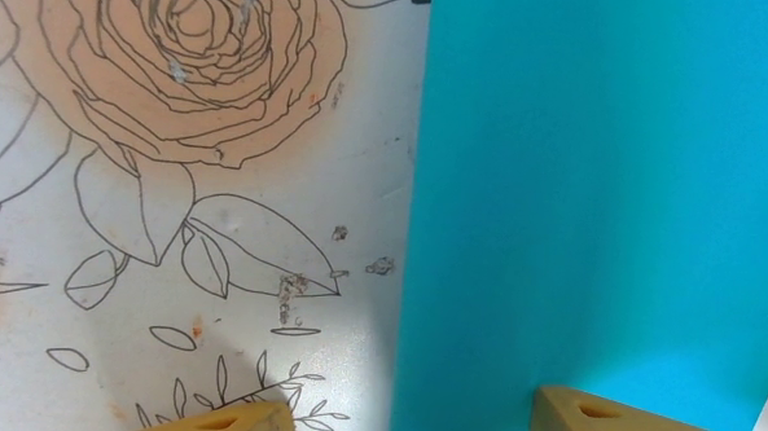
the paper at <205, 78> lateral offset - left: 0.027m
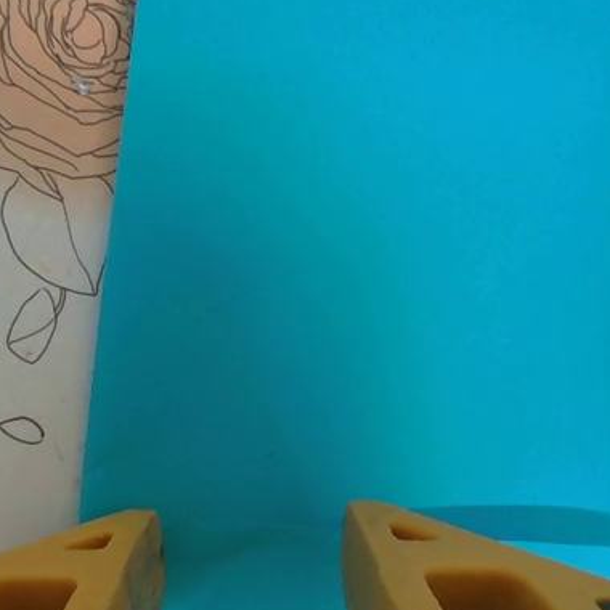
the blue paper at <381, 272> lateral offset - right: 0.021m
